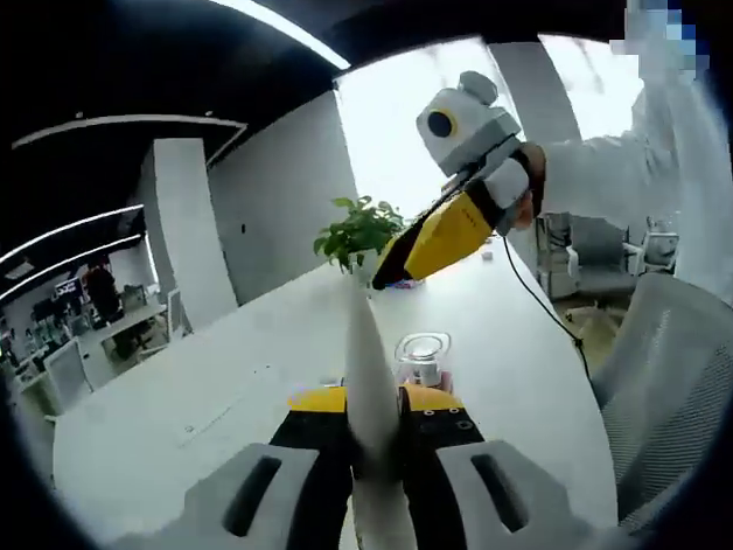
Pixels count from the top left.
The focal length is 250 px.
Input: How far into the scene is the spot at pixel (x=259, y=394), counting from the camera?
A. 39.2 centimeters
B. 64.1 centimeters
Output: A
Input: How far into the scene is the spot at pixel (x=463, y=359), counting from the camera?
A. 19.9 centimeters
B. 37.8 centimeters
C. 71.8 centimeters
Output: B
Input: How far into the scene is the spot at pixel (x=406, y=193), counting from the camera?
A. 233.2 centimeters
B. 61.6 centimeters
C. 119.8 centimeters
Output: A
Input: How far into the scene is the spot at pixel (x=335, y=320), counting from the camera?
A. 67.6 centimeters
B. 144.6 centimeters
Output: A
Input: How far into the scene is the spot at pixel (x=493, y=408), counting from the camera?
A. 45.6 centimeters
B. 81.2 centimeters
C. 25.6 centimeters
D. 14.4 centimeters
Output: C
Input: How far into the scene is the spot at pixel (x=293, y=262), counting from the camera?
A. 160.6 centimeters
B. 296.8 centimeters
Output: B
